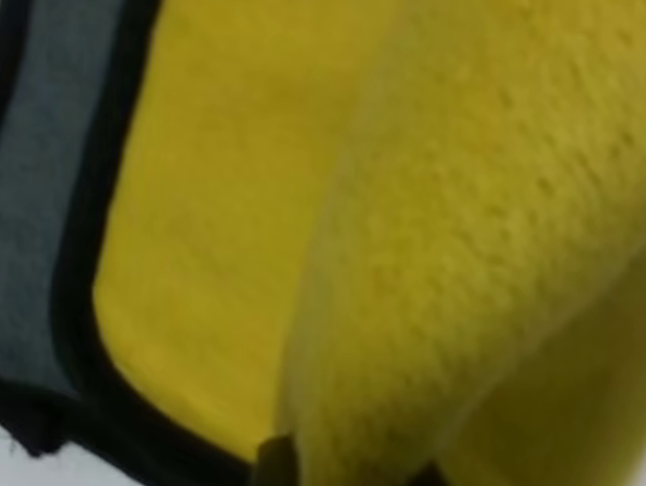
the camera and the point at (301, 477) more than 0.06 meters apart? Yes or no? yes
Could you check if the point at (207, 440) is closer to the camera than 0.36 meters? Yes or no? yes
What distance is the point at (65, 464) from the camera at? Give it in m. Tell me briefly. Looks like 0.245 meters.
How far is the point at (37, 400) from me, looking through this camera? Give it in m. Tell me briefly. 0.241 meters or so.
What's the spatial distance between the point at (65, 464) and the point at (263, 41)? Give it in m. Tell me briefly. ~0.102 meters
